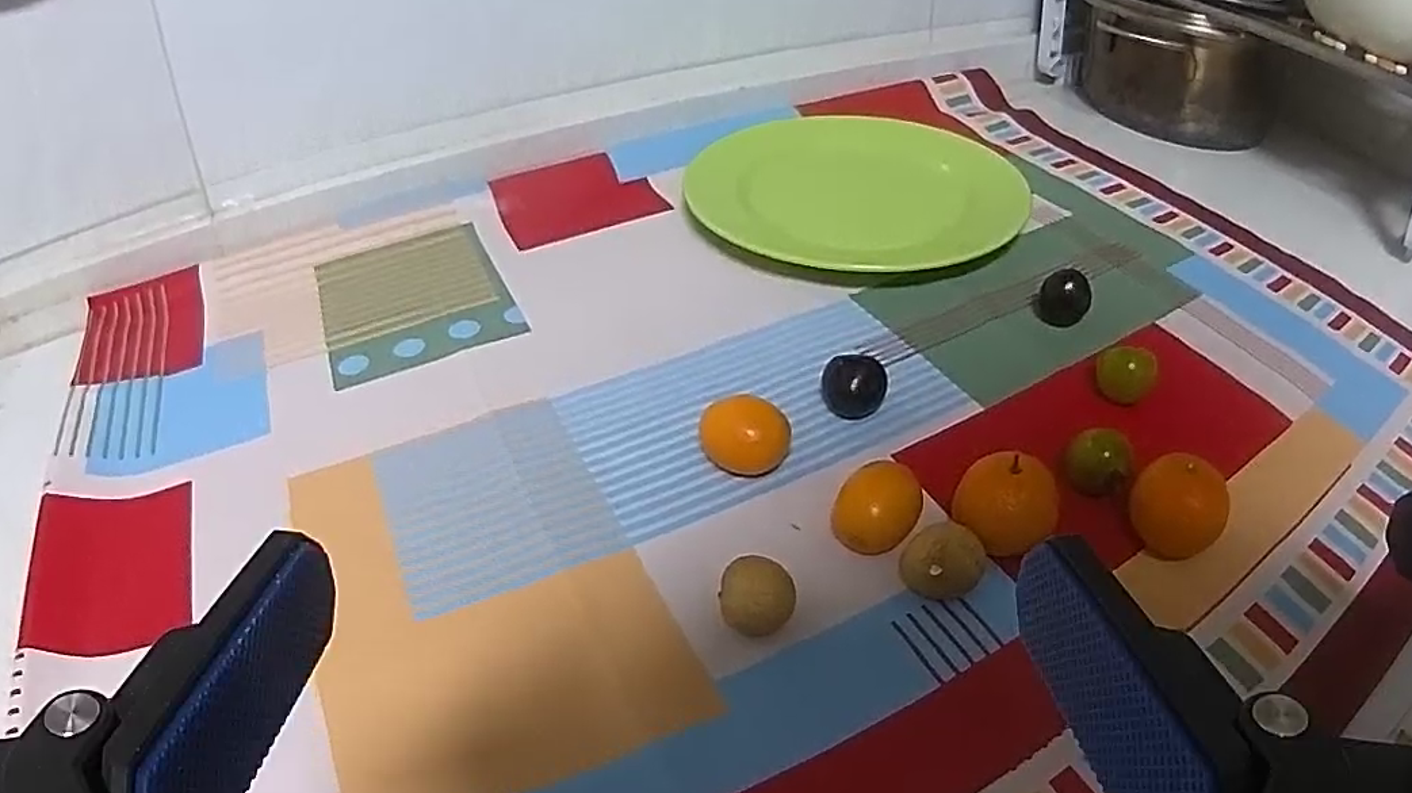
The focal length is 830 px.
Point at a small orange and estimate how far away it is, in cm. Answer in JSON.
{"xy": [1177, 498], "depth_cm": 25.8}
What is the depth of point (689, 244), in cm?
49.3
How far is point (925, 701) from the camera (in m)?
0.235
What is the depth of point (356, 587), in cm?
28.6
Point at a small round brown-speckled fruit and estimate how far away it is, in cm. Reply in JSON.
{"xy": [756, 597], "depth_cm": 25.7}
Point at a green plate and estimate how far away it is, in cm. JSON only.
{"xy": [823, 194], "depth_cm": 52.4}
